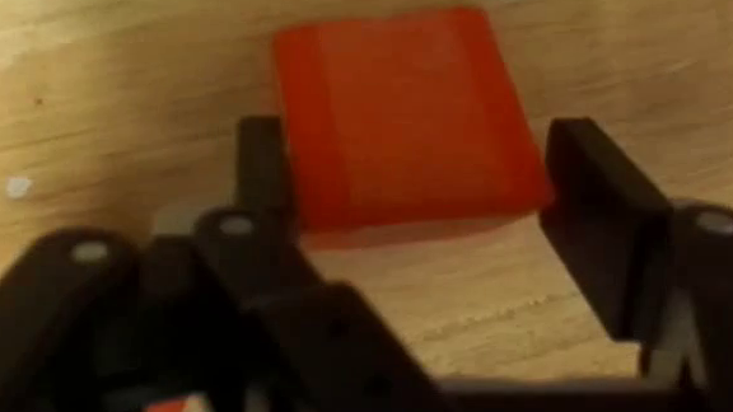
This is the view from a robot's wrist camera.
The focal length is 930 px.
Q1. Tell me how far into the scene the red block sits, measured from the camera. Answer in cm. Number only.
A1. 15.3

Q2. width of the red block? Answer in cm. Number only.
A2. 3.9

